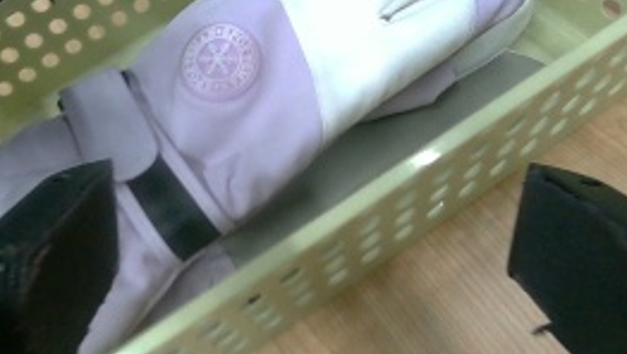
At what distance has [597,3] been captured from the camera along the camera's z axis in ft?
0.781

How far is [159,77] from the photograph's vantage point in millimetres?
194

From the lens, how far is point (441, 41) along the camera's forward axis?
18.4 centimetres

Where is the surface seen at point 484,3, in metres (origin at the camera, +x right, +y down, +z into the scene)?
(0.060, -0.062, 0.190)

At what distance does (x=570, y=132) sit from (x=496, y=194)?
4.1cm

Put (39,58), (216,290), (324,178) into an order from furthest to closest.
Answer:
1. (39,58)
2. (324,178)
3. (216,290)

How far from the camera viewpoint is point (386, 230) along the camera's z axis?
0.184 meters

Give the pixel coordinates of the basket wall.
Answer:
(379, 211)

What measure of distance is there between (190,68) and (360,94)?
2.46 inches

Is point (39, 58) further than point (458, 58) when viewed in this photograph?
Yes

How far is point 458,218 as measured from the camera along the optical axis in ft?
0.723

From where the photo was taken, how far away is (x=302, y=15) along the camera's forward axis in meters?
0.191

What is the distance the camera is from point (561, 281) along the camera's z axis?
92mm

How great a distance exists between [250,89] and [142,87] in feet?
0.148

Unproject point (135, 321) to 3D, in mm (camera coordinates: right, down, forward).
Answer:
(-58, 47, 165)

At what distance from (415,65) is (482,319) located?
9.8 centimetres

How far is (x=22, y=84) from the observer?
269mm

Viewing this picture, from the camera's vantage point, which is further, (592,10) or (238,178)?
(592,10)
